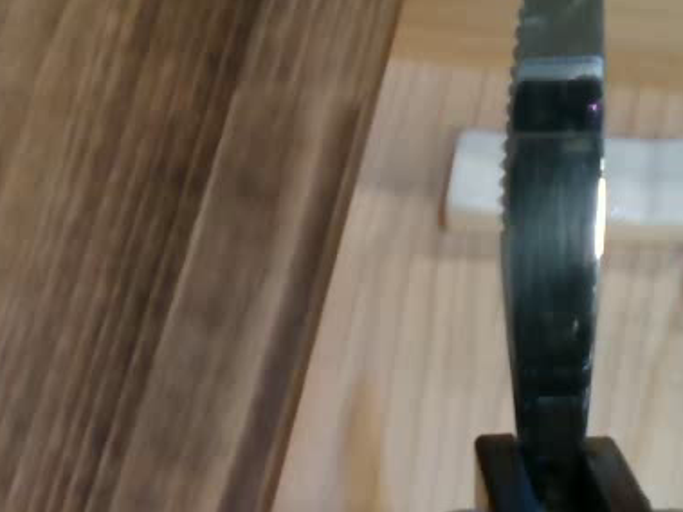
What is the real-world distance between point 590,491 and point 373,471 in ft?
0.967

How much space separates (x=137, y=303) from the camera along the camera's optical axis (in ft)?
1.236

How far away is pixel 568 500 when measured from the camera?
6.85 inches

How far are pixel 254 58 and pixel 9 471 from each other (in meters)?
0.172

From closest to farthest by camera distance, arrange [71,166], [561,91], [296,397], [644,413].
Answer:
[561,91] < [296,397] < [71,166] < [644,413]

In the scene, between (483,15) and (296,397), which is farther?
(483,15)

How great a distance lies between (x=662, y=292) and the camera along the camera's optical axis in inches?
18.19

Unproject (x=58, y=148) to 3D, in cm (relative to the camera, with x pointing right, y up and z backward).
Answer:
(-10.4, 4.0, -40.8)

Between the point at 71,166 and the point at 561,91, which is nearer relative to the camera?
the point at 561,91

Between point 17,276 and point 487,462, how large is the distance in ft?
0.847

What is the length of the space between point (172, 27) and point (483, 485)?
11.75 inches

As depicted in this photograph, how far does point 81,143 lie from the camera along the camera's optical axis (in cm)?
40.7

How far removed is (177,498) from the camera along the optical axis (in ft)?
1.131

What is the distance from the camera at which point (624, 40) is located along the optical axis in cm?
47.4

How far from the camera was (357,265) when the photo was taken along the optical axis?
0.491 metres

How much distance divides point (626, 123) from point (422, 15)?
0.104m

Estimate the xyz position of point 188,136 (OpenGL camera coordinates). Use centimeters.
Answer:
(-5.6, 4.4, -40.2)

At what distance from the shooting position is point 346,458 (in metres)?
0.455

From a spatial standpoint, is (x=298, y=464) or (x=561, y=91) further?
(x=298, y=464)

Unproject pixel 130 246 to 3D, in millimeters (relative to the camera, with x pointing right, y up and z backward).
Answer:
(-75, 3, -387)

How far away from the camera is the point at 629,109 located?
49.9cm

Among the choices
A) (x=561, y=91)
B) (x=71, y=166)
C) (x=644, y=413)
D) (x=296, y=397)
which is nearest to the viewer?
(x=561, y=91)

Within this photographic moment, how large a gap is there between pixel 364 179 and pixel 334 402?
10.8 cm
